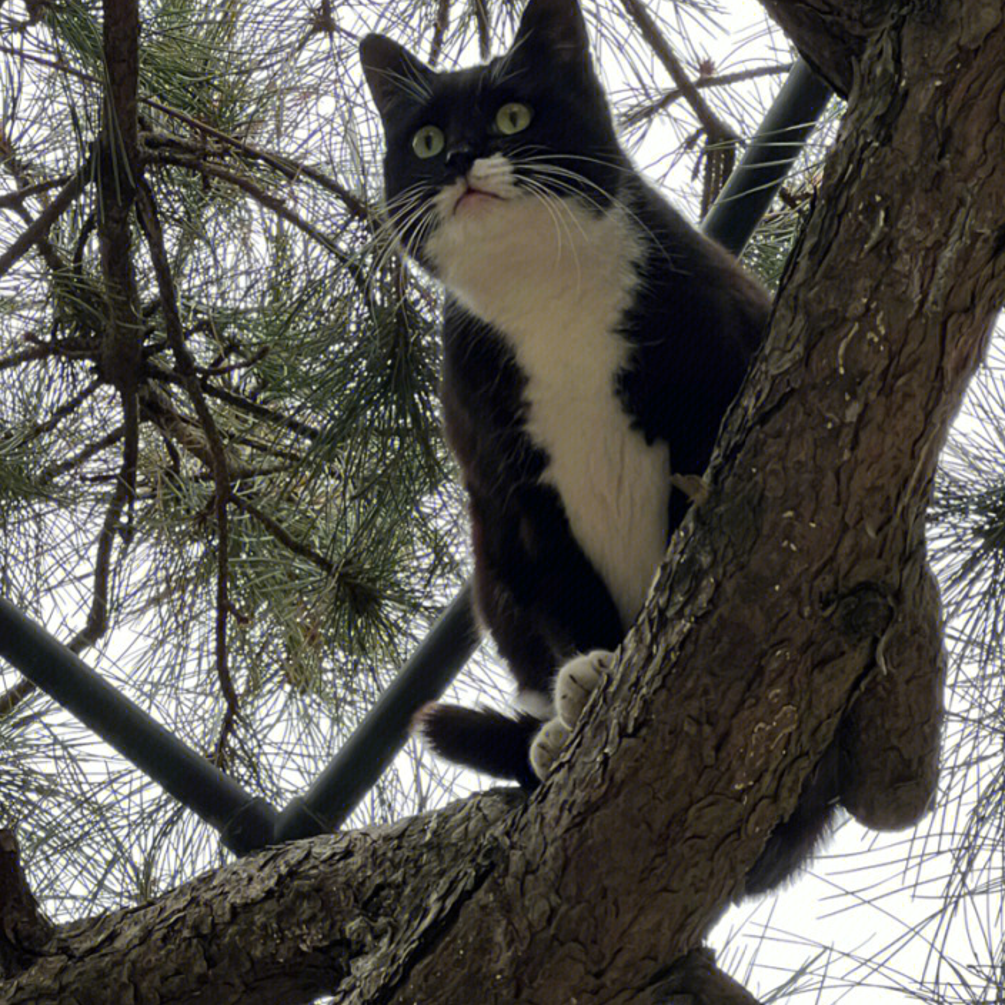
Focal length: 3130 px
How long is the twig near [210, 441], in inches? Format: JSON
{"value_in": 9.9}

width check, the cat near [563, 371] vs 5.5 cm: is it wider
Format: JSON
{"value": true}

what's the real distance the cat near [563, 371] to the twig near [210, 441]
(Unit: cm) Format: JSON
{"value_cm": 17.3}

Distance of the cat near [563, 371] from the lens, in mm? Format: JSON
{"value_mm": 1313}

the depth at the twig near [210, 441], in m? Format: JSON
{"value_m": 1.388}

